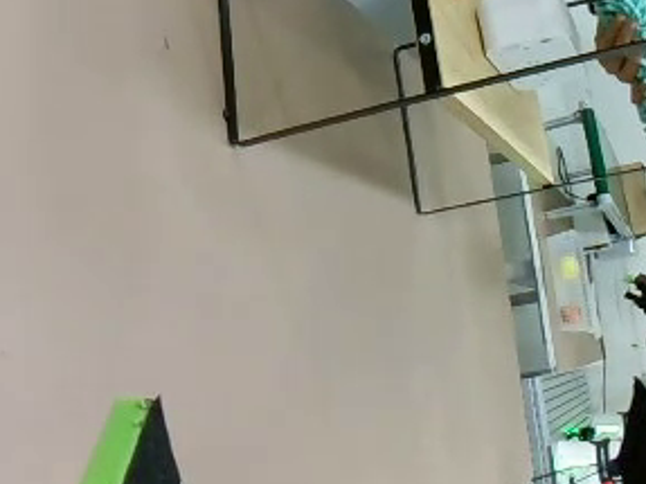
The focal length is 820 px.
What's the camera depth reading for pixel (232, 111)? 0.579 metres
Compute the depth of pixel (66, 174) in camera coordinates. 0.414 metres
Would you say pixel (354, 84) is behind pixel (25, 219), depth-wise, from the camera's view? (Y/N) Y
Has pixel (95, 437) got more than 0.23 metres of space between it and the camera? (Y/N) Y
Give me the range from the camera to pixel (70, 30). 0.433 metres
